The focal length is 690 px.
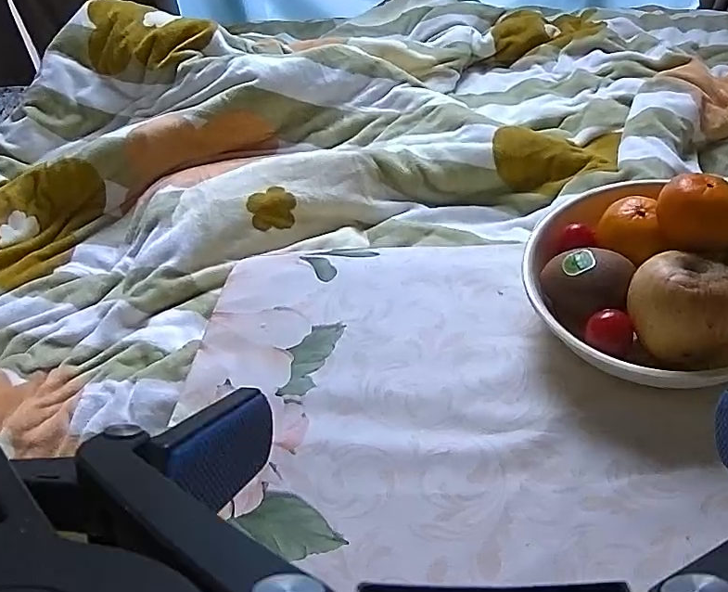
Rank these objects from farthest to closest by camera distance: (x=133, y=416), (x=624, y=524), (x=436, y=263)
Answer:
(x=133, y=416) > (x=436, y=263) > (x=624, y=524)

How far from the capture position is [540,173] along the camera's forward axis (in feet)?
2.760

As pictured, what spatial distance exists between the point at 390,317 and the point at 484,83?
2.531 ft

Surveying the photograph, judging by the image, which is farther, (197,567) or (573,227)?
(573,227)

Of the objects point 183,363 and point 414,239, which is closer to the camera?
point 183,363

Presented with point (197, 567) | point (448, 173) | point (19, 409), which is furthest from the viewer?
point (448, 173)

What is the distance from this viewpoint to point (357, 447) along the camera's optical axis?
1.306 ft

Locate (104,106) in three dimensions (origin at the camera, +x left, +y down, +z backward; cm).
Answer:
(45.4, -30.8, -109.6)

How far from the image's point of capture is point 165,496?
8.6 centimetres

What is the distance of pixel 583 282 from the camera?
405 millimetres

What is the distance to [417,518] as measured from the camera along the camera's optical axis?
357 millimetres

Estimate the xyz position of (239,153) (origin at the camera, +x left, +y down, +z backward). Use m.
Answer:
(0.188, -0.206, -1.004)

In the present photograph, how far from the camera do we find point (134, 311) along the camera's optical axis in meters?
0.821

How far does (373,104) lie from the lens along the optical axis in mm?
1029

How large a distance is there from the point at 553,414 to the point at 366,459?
11.1 centimetres

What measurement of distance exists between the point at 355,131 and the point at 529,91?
295 millimetres

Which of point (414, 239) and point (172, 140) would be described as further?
point (172, 140)

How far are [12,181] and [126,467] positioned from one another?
1056mm

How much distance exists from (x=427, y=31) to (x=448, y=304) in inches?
35.26

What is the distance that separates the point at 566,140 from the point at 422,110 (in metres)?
0.214

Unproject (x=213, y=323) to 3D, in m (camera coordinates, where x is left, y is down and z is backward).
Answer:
(0.110, 0.021, -0.496)

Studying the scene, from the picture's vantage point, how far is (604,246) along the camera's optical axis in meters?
0.439

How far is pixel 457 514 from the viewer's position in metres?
0.354
